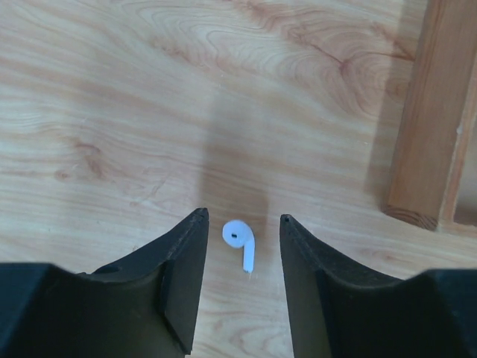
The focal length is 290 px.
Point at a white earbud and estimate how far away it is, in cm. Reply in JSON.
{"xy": [237, 234], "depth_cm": 17.5}
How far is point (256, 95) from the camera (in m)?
0.172
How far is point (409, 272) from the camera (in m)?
0.183
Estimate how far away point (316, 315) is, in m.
0.067
